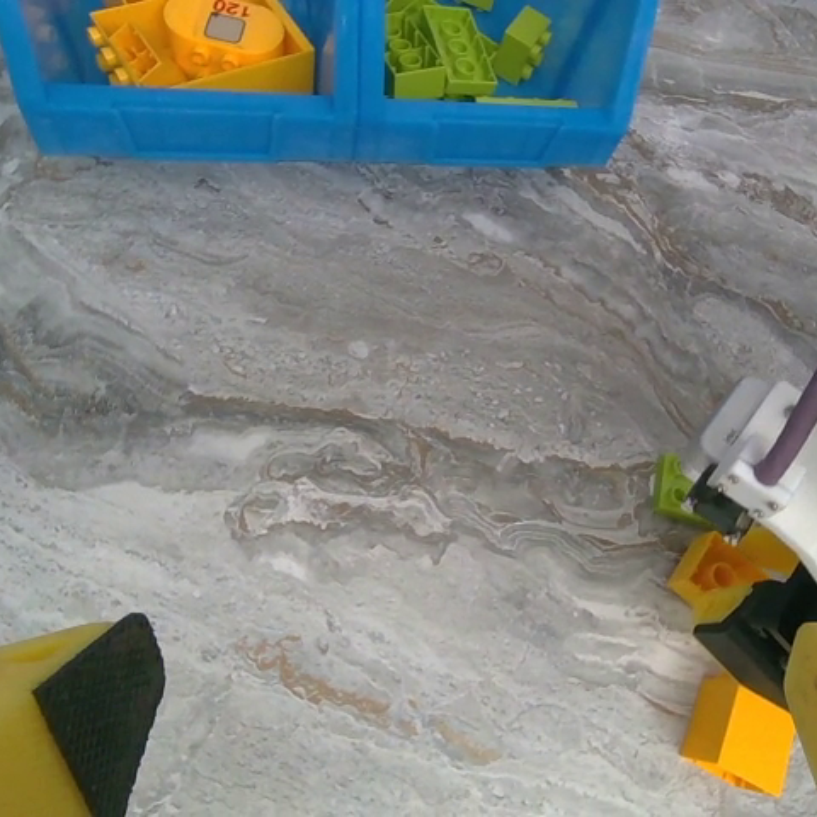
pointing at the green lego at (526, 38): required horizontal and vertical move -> 4 centimeters to the right, then 10 centimeters up
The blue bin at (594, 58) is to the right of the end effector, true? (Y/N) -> Y
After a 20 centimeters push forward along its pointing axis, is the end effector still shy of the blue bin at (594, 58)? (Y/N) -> Y
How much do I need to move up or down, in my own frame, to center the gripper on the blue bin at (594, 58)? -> 9 centimeters up
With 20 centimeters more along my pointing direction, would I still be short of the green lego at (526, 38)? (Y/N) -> Y
